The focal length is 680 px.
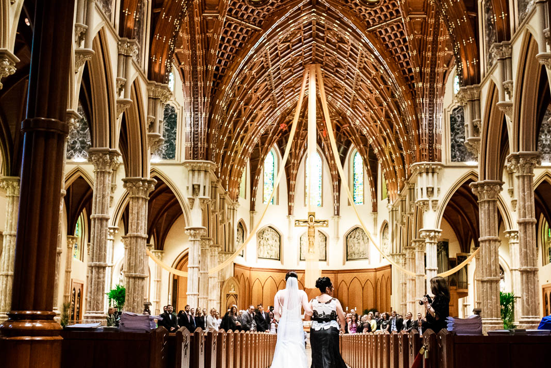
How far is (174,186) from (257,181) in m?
14.0

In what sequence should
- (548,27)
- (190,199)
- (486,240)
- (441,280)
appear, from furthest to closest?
(190,199) → (486,240) → (548,27) → (441,280)

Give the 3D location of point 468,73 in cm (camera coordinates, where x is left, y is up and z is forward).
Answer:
(-467, 267, 1626)

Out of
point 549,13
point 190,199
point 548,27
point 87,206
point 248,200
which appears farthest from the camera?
point 248,200

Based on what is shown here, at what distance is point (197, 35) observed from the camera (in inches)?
867

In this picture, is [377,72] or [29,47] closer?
[29,47]

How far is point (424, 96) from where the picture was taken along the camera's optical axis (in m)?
23.0

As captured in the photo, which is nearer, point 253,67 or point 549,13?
point 549,13

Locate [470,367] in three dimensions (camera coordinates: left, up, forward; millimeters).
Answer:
(-1612, -1515, 5514)

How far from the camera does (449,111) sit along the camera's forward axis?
2371 cm

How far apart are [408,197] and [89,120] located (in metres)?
15.5

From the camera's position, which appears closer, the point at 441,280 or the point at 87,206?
the point at 441,280

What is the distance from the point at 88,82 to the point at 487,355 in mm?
11349

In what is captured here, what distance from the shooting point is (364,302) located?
122 feet

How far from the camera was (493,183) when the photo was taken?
50.1ft

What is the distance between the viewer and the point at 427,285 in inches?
942

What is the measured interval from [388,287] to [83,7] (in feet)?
87.5

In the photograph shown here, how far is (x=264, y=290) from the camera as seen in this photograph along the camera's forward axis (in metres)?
37.0

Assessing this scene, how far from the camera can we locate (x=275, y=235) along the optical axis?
3857cm

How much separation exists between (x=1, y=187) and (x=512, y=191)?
1467 centimetres

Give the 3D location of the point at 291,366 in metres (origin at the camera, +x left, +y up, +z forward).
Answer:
(-0.22, -2.43, 9.05)

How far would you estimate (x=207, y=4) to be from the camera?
2174 centimetres

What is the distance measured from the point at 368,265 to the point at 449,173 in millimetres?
15117
